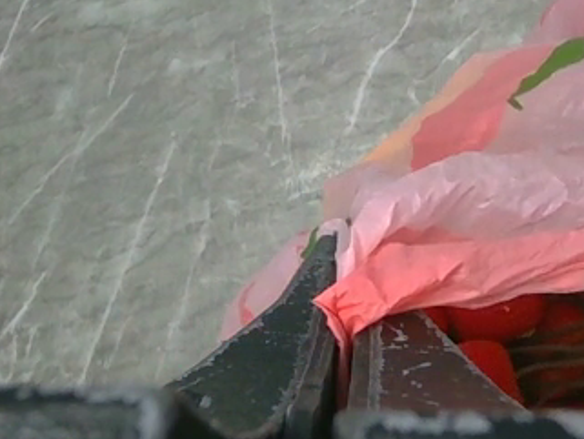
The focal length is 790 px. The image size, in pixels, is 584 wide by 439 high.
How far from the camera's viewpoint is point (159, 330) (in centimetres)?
39.5

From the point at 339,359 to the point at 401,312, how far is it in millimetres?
14

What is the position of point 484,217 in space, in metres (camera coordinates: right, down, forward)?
(0.032, 0.000, 0.126)

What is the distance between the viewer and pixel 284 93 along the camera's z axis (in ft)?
1.325

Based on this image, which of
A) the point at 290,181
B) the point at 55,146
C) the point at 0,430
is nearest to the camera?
the point at 0,430

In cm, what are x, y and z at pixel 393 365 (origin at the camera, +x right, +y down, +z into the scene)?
(1.2, 1.6, 8.8)

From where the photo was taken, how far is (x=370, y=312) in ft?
0.347

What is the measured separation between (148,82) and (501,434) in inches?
16.41

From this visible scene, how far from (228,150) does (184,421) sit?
14.57 inches

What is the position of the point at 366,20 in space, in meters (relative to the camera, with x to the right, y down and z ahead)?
(0.039, -0.102, 0.398)

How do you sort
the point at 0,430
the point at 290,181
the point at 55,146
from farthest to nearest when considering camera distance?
the point at 55,146 → the point at 290,181 → the point at 0,430

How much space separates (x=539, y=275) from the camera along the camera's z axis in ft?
0.400

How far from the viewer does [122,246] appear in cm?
41.3

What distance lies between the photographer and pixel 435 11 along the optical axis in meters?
0.387

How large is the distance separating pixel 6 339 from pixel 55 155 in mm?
98

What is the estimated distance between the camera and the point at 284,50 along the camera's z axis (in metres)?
0.410

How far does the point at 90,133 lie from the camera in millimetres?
437

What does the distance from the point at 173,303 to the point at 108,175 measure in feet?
0.264

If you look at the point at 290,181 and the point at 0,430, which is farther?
the point at 290,181

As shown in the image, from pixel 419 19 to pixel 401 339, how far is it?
320mm

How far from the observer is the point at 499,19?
1.230 ft
